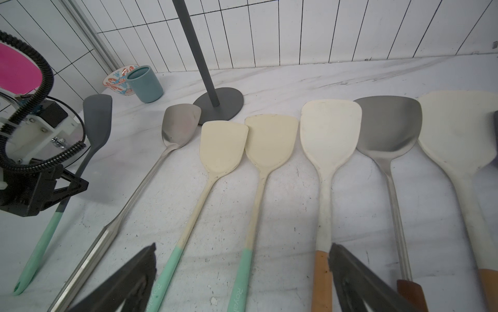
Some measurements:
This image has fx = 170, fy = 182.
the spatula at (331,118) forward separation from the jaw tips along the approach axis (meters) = 0.223
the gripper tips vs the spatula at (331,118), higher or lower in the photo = lower
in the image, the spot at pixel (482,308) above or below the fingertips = below
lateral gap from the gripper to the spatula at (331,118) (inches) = right: 5.7
